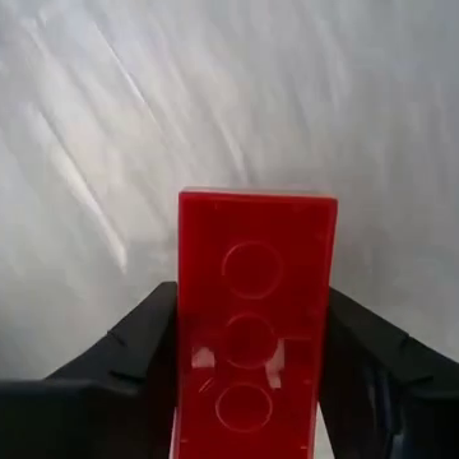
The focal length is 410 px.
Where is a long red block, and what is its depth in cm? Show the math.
Pixel: (253, 324)
Opposite edges: (179, 324), (324, 328)
Span in the image = √((324 − 179)² + (328 − 324)²) = 145 px
True span ≈ 3.0 cm
Depth = focal length × true span / span in the image = 410 × 3.0 / 145 = 8.5 cm
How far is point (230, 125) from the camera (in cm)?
13.6
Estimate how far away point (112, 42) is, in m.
0.14
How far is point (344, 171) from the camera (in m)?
0.13
